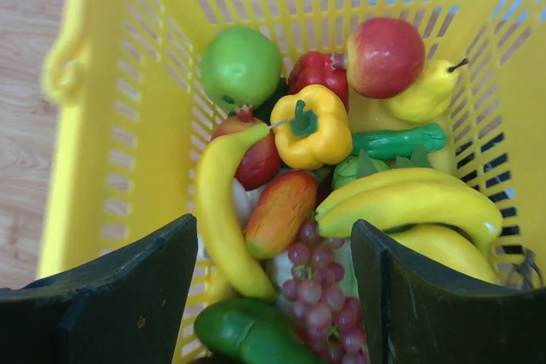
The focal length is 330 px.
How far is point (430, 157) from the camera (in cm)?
36.7
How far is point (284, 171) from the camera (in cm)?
32.2
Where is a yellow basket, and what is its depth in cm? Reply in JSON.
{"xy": [532, 121], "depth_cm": 23.9}
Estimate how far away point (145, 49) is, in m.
0.24
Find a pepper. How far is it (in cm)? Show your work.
Location: (313, 137)
Opposite edges: (301, 90), (321, 166)
Size in the image = sqrt((321 - 301)**2 + (166 - 90)**2) = 79 px
Physical size ~ 7.1 cm
Distance = focal length * physical size / size in the image = 330 * 7.1 / 79 = 29.7 cm
